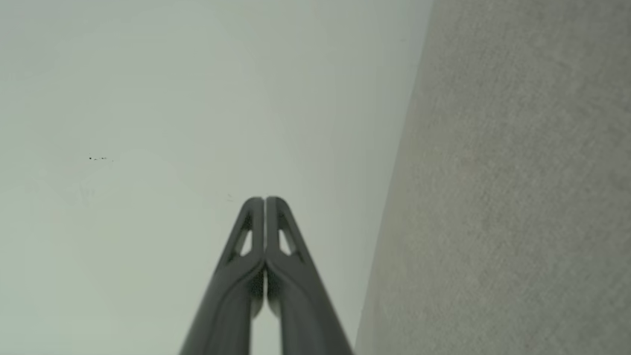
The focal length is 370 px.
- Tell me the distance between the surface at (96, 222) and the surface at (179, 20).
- 45.4cm
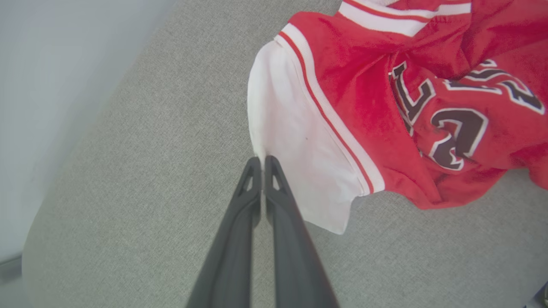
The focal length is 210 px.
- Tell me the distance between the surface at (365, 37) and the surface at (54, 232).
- 43.8cm
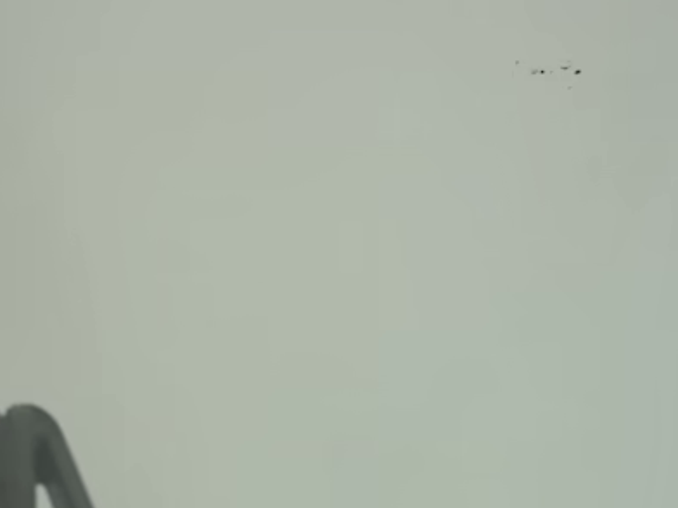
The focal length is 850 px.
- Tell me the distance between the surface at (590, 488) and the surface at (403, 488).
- 15.9cm
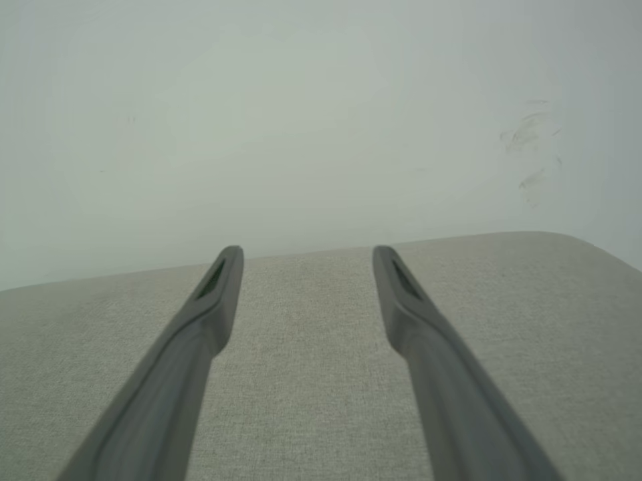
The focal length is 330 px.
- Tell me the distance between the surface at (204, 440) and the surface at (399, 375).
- 16.1cm
